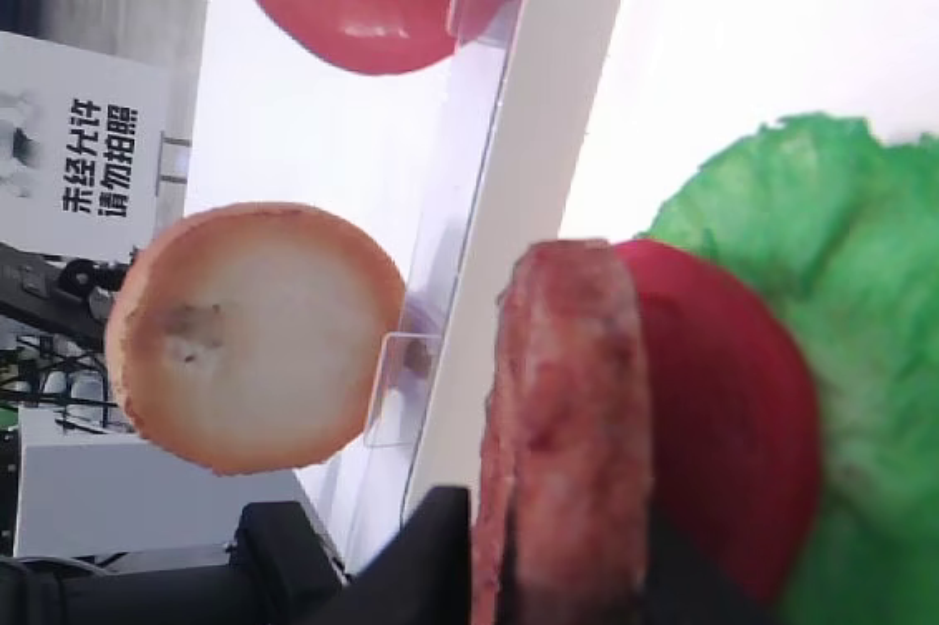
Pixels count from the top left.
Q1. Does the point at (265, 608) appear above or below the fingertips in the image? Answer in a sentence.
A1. In the image, the point at (265, 608) is below the fingertips.

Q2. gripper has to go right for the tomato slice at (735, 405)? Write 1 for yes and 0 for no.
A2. 1

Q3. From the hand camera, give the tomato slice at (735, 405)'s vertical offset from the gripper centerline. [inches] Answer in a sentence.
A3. On the wrist cam picture, the tomato slice at (735, 405) is away from where the fingers aim, vertically, by 0.5 inches up.

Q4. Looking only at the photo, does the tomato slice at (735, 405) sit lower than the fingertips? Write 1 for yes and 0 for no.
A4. 0.

